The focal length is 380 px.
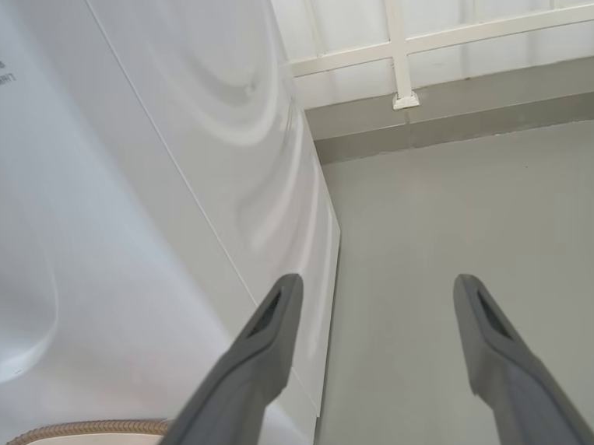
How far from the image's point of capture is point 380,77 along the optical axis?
118.7 centimetres

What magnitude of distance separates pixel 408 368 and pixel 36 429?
454 mm

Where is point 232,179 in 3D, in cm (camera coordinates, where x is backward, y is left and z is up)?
(-37.2, 5.8, 3.9)

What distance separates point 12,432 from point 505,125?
3.727 ft

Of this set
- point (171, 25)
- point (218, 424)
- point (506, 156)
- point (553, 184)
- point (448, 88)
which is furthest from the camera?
point (448, 88)

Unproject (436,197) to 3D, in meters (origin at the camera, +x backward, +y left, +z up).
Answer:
(-0.836, -0.312, 0.059)

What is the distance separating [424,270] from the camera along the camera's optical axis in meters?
0.665

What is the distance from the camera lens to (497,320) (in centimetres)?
8.1

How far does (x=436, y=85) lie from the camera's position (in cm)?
120.8

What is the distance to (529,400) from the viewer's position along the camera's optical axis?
0.061 metres

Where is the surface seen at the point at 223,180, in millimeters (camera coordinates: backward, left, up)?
(-353, 63, 36)

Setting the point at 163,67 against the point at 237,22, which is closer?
the point at 163,67

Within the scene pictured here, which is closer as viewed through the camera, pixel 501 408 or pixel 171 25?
pixel 501 408

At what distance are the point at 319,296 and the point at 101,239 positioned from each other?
0.363 metres

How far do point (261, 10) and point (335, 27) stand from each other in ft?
2.202

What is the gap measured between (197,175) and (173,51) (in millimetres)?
93

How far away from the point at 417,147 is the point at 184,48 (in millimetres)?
837

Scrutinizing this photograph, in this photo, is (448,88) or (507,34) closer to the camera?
(507,34)

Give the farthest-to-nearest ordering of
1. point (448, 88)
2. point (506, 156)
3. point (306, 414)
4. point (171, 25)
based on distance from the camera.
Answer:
point (448, 88), point (506, 156), point (306, 414), point (171, 25)

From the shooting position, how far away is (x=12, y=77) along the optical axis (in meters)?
0.213

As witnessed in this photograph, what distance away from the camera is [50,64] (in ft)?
0.691

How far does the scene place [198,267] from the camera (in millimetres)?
295

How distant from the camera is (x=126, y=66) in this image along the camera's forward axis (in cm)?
26.1
